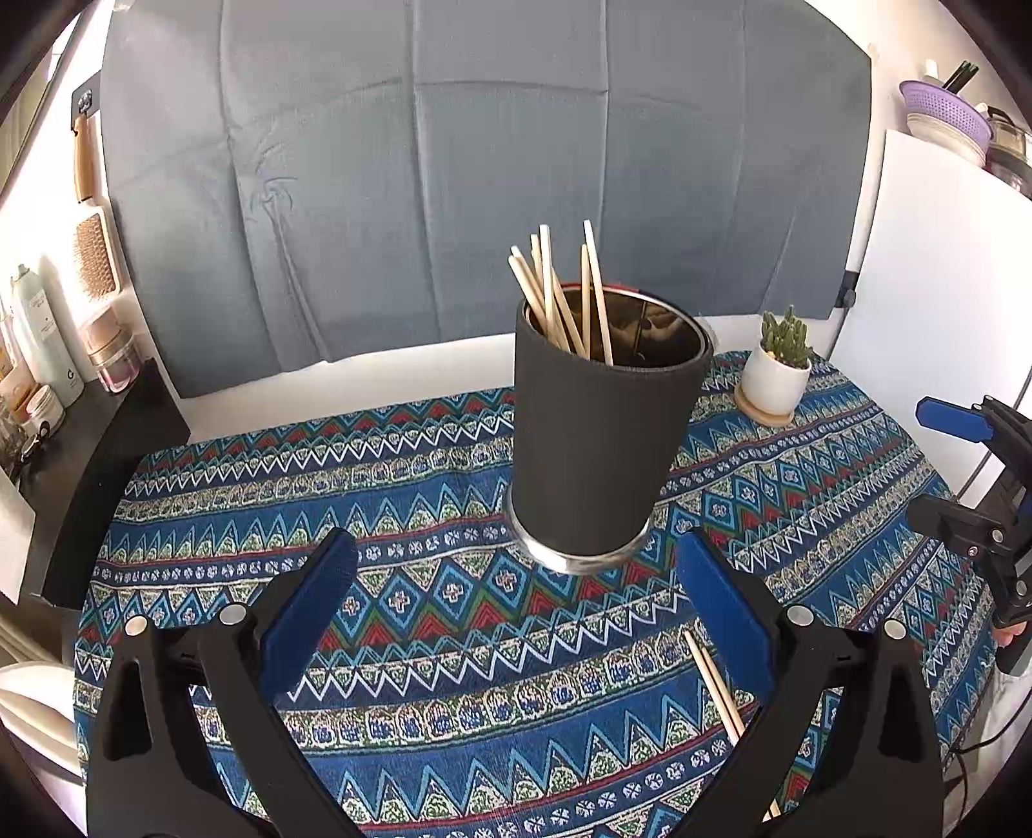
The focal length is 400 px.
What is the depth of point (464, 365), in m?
0.509
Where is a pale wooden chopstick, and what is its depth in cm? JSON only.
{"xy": [593, 260], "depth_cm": 23.1}
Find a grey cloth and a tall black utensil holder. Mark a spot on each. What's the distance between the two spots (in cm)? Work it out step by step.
Grey cloth: pixel (327, 178), depth ~ 31.7 cm
Tall black utensil holder: pixel (600, 432), depth ~ 19.4 cm
Gap across the image ~ 34.0 cm
Depth gap = 31.7 - 19.4 = 12.3 cm
Distance = sqrt(gap across the image**2 + depth gap**2) = sqrt(34.0**2 + 12.3**2) = 36.2 cm
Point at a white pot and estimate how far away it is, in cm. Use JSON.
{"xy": [772, 385], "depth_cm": 36.5}
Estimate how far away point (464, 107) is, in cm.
30.5
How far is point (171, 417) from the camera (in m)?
0.399
